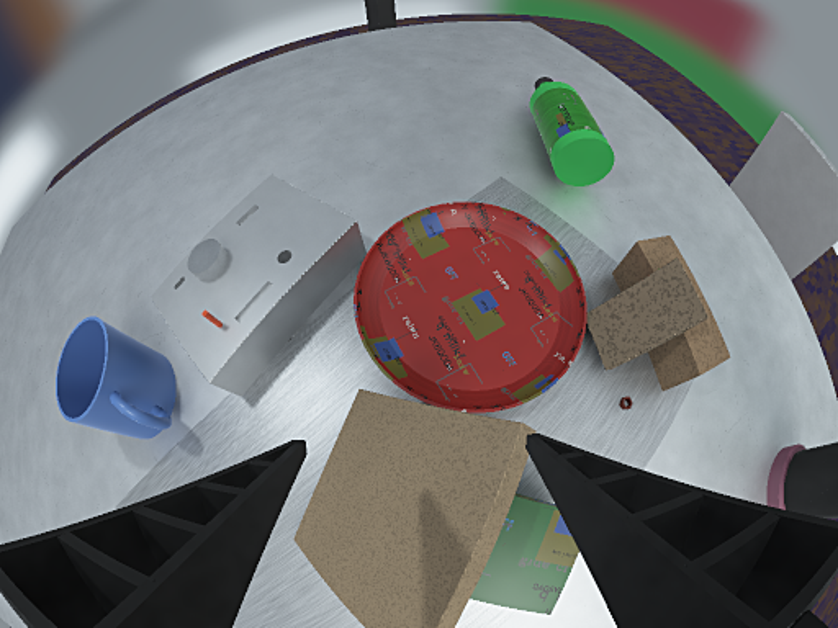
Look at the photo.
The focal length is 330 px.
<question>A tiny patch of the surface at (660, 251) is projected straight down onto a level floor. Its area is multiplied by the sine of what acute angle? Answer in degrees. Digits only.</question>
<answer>90</answer>
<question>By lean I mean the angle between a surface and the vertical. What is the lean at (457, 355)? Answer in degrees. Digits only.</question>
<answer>90</answer>
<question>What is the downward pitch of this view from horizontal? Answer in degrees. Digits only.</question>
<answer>65</answer>
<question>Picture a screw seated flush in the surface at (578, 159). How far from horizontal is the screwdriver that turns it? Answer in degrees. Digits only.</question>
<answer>0</answer>
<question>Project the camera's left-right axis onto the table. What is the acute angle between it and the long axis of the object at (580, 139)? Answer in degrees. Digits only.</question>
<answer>89</answer>
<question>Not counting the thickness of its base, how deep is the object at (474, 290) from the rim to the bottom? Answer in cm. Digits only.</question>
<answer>1.5</answer>
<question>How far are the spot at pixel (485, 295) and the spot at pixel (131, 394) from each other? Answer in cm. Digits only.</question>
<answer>30.2</answer>
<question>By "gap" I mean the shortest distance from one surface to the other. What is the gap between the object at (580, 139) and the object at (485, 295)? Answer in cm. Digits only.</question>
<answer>8.2</answer>
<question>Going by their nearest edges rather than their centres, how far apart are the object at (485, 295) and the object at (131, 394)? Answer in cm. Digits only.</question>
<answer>17.1</answer>
